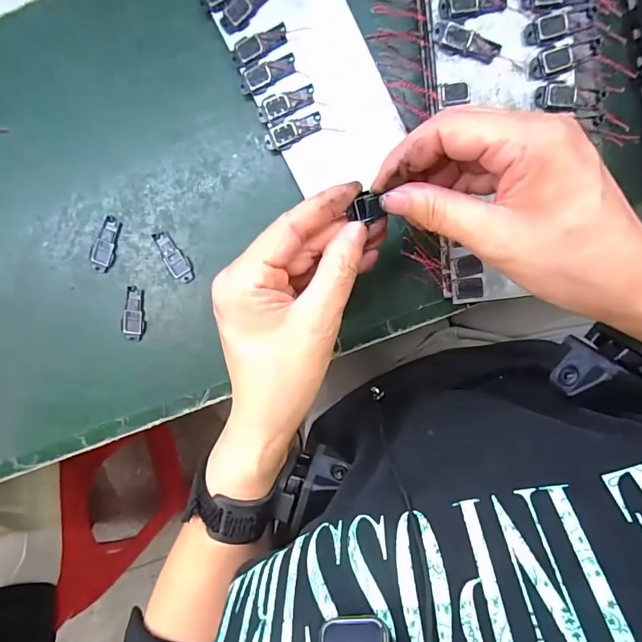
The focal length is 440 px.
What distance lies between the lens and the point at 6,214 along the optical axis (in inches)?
12.28

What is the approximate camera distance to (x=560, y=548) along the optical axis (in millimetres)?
169

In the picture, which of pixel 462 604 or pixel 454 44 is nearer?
pixel 462 604

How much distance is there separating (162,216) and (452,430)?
0.792 ft

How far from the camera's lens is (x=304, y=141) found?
0.295 m

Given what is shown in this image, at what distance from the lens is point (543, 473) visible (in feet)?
0.644

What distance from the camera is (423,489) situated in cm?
21.2

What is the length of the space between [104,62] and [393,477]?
1.073 feet

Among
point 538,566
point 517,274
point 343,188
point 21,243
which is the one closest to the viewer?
point 538,566

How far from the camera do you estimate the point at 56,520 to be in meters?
0.639

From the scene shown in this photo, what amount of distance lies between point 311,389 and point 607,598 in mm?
143

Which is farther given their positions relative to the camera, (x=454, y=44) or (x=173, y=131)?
(x=173, y=131)

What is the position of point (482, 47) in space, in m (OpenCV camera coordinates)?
(0.096, -0.162, 0.259)

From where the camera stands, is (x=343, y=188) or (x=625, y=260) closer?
(x=625, y=260)

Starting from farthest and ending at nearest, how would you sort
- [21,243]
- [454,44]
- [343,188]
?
[21,243], [454,44], [343,188]

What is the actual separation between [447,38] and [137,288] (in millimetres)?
259

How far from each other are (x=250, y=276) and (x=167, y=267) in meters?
0.129

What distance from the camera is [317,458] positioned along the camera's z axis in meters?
0.272

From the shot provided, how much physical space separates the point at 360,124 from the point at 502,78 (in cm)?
8.9

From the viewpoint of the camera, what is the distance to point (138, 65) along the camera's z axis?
0.298 m

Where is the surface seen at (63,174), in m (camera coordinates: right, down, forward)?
(-0.183, -0.104, 0.310)

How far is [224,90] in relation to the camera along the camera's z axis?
296mm

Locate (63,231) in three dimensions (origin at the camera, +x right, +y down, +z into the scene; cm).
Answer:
(-18.6, -6.5, 31.5)
